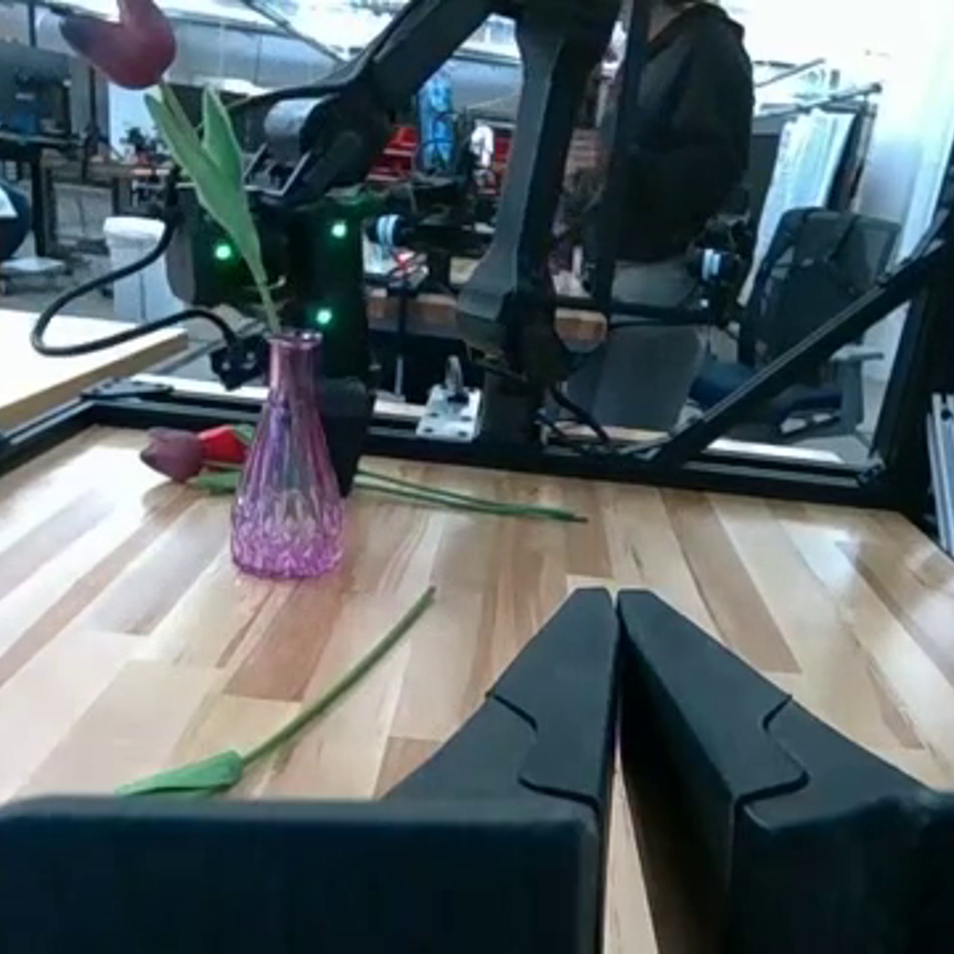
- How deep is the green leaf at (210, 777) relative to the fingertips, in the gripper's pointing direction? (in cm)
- Approximately 19.3 cm
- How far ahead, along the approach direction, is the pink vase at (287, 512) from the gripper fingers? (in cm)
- Approximately 38.9 cm
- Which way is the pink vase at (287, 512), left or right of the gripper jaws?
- Left
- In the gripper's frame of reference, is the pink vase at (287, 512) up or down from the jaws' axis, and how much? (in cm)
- 14.0 cm down
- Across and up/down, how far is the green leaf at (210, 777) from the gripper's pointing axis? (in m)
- 0.148 m to the left, then 0.179 m down
